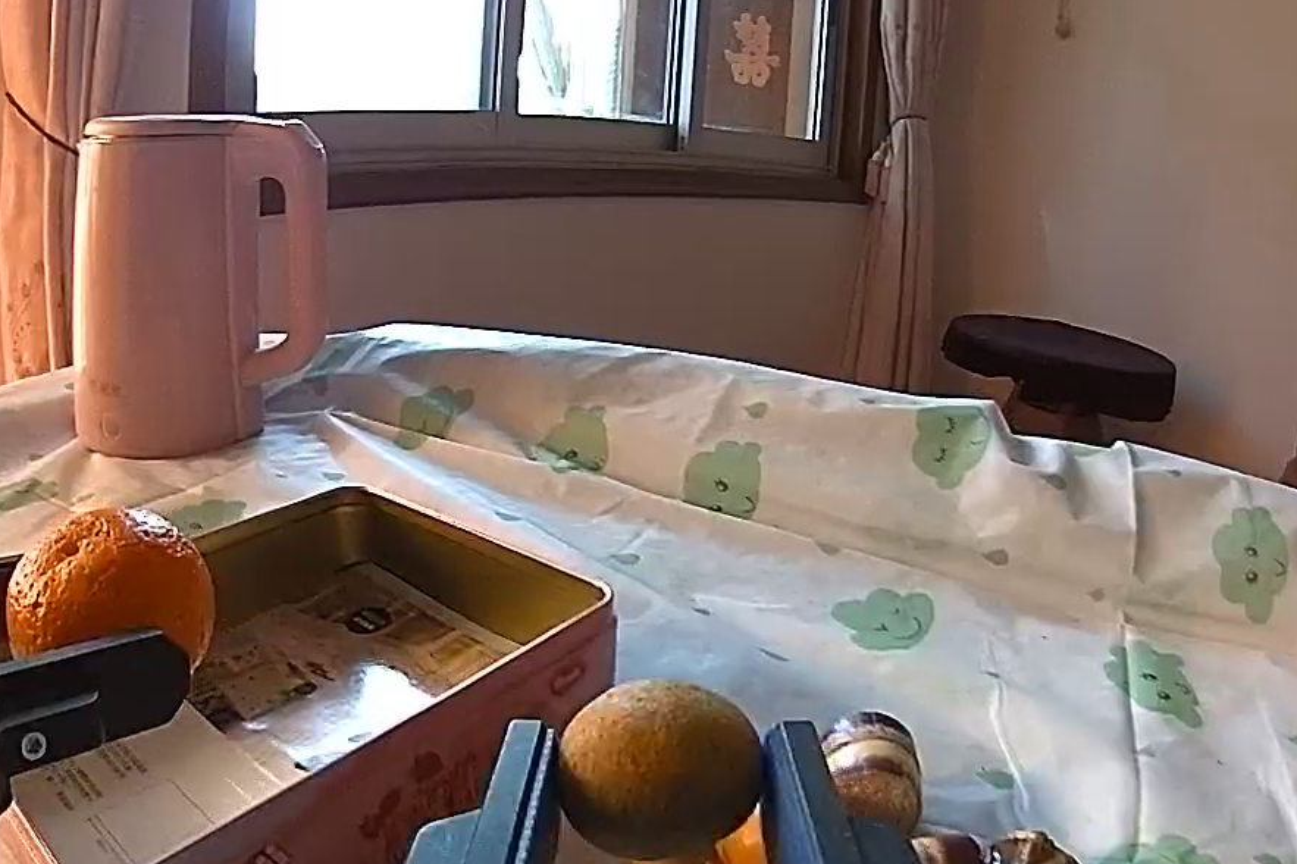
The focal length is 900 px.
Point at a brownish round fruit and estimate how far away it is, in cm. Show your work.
Location: (661, 763)
Edges: (560, 769), (760, 769)
Size in pixels = 760 - 560 = 200 px
Actual size ≈ 2.5 cm
Depth = focal length * actual size / size in pixels = 900 * 2.5 / 200 = 11.2 cm
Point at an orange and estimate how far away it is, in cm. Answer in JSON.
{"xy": [107, 570], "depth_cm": 14.6}
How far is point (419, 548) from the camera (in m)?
0.36
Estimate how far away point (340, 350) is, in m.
0.59
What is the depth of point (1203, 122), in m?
1.90
